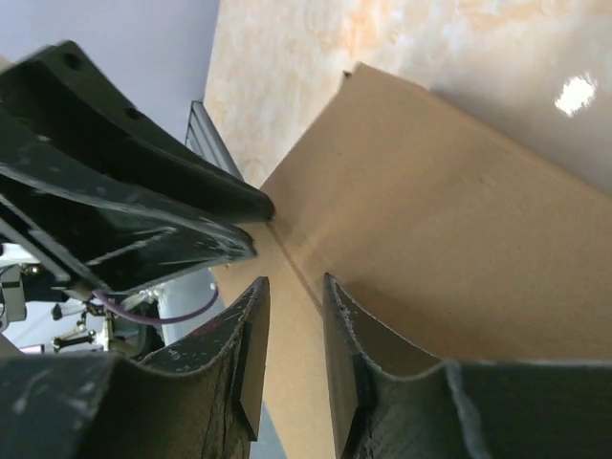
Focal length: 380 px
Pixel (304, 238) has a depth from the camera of 17 cm.
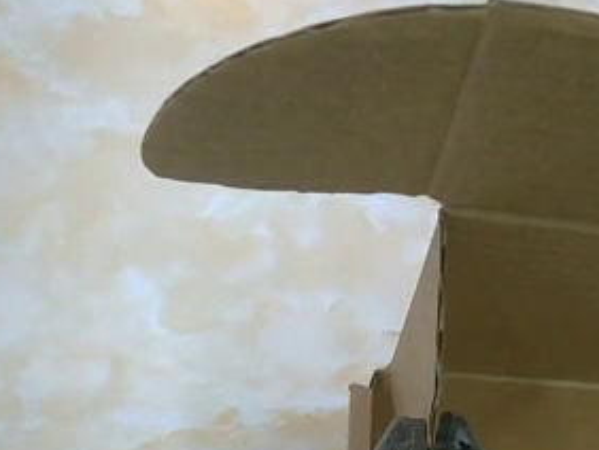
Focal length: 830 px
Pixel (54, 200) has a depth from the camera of 30 cm.
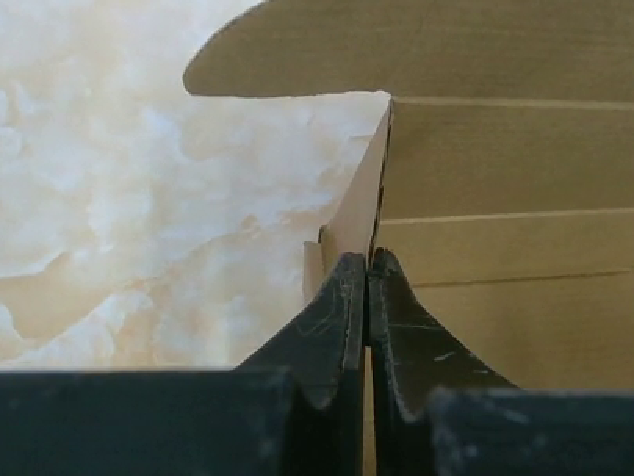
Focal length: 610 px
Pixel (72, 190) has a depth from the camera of 24 cm.
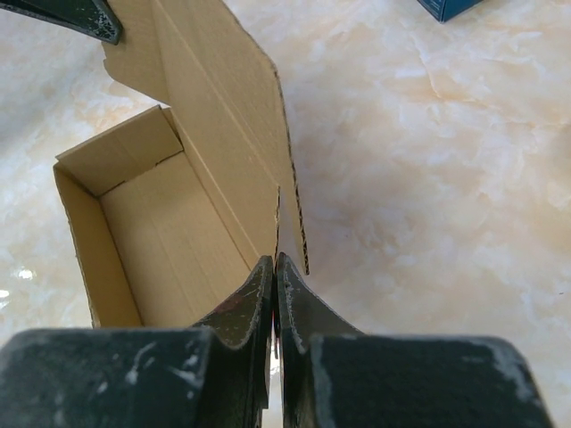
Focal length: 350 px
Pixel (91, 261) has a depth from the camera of 25 cm.
